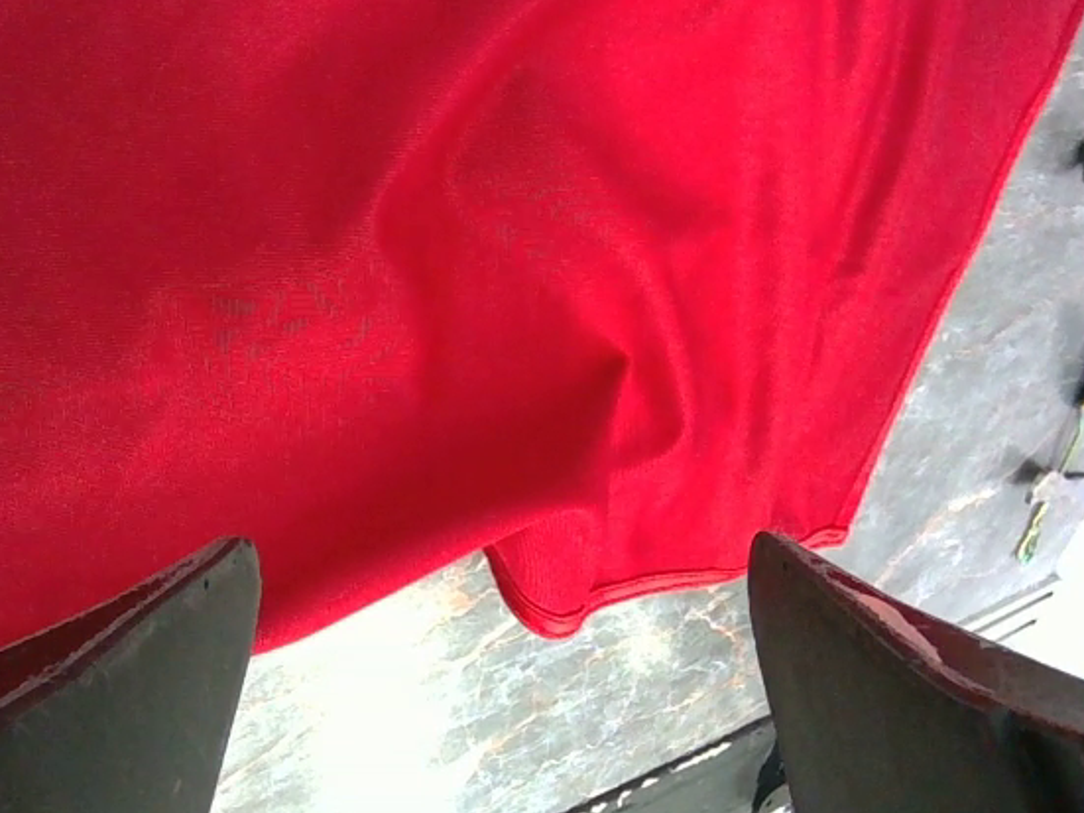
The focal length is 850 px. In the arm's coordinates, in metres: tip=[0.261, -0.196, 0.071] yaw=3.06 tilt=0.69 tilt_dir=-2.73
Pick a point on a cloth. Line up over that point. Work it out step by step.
Cloth: pixel (388, 268)
Where the gripper would land: (338, 405)
Offset right in the image ≈ 0.015 m
Offset up in the image ≈ 0.029 m
Image right, in the arm's axes = (cos(yaw), sin(yaw)) = (cos(3.06), sin(3.06)) = (-0.997, 0.082)
Image up, in the arm's axes = (-sin(yaw), cos(yaw)) = (-0.082, -0.997)
Move = offset right × image right + offset up × image up = 0.015 × (-0.997, 0.082) + 0.029 × (-0.082, -0.997) = (-0.017, -0.028) m
Target = tip + move = (0.261, -0.196) + (-0.017, -0.028) = (0.244, -0.224) m
Distance to move = √((-0.017)² + (-0.028)²) = 0.033 m
Lined up before the move (within 0.02 m)? 0.033 ≥ 0.02, so no
